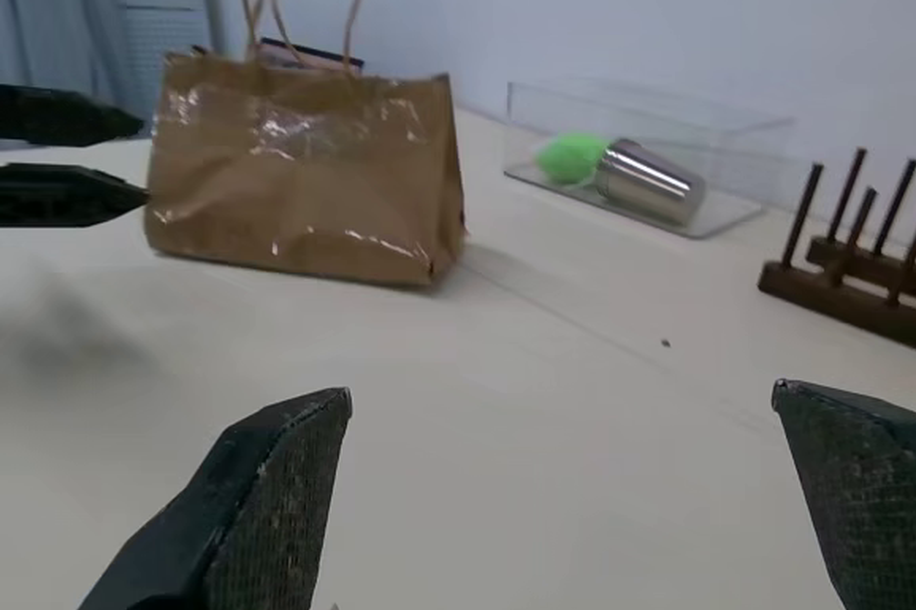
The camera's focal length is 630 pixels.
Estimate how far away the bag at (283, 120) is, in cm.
41.4
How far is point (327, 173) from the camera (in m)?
0.404
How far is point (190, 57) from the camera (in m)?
0.399
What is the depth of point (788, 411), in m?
0.100
